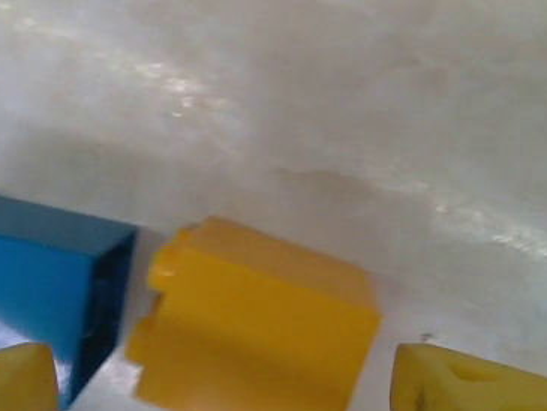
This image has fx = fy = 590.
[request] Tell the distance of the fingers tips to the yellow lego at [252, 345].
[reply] 0.6 inches
